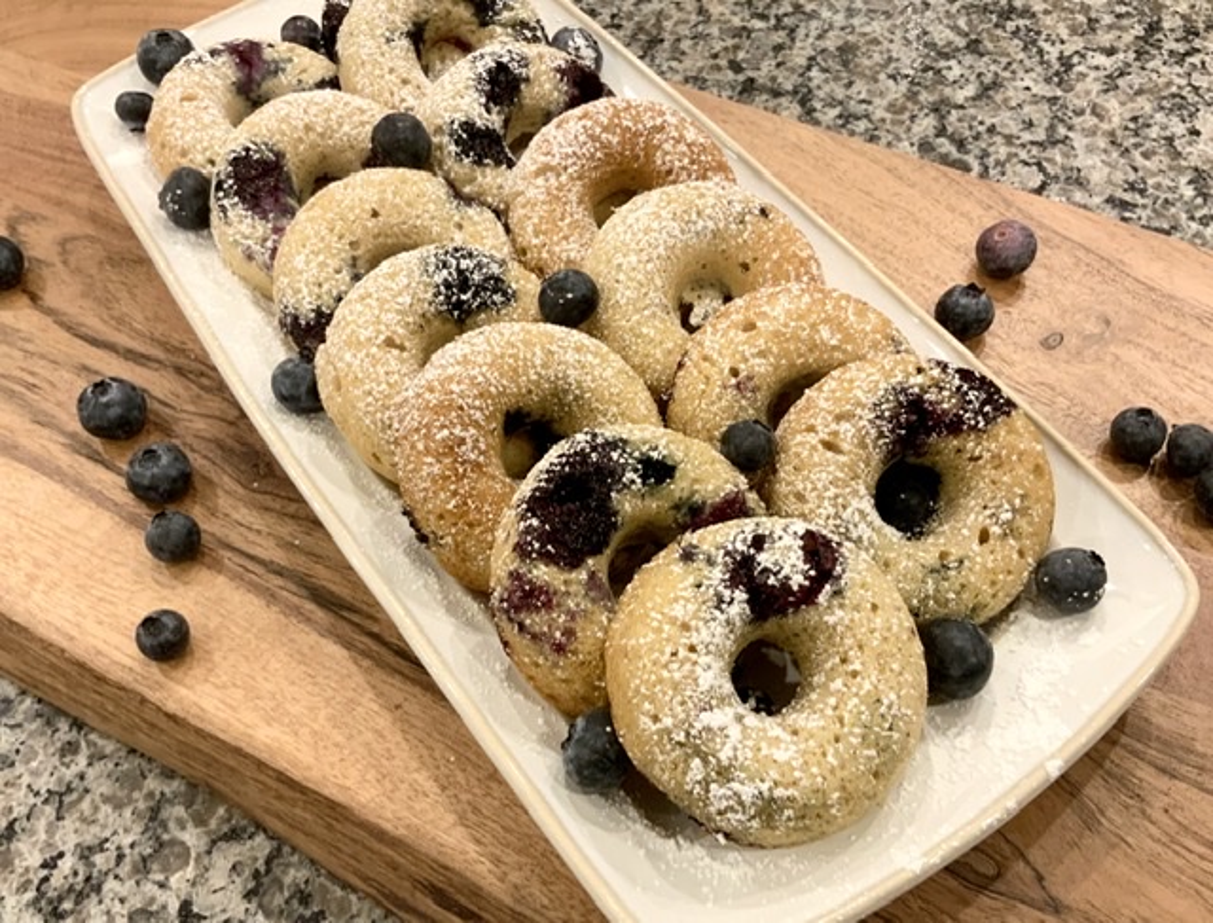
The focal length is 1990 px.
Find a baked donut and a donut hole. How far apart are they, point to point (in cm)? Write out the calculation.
Baked donut: pixel (709, 707), depth ≈ 42.3 cm
Donut hole: pixel (766, 677), depth ≈ 46.2 cm
Gap across the image ≈ 1.5 cm
Depth gap = 46.2 − 42.3 = 3.9 cm
Straight-line distance = √(gap across the image² + depth gap²) = √(1.5² + 3.9²) = 4.2 cm
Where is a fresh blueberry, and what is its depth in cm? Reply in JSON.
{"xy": [594, 753], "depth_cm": 43.4}
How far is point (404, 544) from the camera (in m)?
0.49
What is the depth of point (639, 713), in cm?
42.6
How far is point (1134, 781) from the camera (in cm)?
48.0
